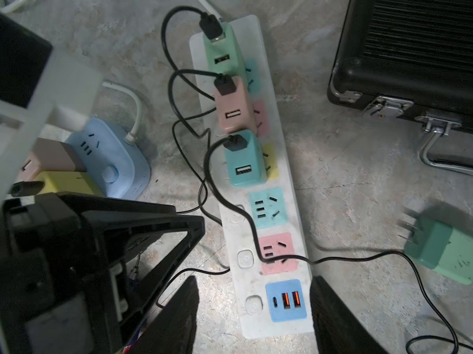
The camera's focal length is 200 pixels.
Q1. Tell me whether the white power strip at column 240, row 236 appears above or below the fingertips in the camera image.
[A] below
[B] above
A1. [B]

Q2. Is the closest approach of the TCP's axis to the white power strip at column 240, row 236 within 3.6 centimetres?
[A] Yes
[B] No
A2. [B]

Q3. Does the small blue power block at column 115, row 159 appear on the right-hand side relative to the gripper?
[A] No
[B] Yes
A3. [A]

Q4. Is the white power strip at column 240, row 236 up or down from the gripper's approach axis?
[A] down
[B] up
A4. [A]

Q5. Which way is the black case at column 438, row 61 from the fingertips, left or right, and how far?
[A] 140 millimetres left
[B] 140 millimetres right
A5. [B]

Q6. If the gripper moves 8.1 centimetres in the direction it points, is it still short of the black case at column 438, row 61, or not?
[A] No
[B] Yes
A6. [B]

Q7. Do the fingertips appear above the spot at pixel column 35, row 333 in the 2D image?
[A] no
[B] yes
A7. [B]

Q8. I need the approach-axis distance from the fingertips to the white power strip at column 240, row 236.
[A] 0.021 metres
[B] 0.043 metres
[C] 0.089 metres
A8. [C]

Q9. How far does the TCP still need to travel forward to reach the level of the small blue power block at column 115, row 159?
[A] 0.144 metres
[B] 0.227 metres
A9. [A]

